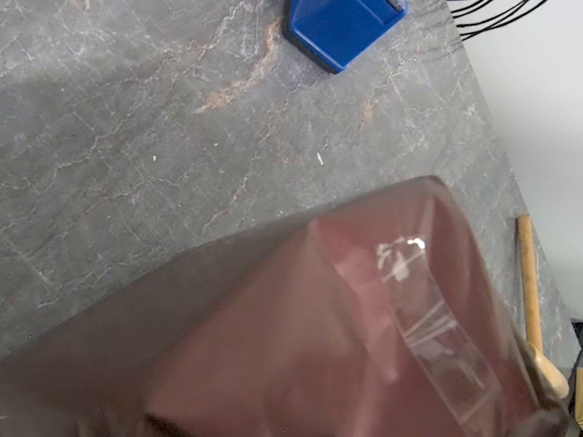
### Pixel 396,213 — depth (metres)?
I'd estimate 0.141 metres.

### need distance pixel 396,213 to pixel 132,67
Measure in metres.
Roughly 0.169 metres in a straight line.

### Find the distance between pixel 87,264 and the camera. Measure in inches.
I'd estimate 7.6 inches.

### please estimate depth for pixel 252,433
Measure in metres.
The camera is 0.086 metres from pixel 252,433.

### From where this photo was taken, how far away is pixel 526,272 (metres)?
Close to 0.553 metres.

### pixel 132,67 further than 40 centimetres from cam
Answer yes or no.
no

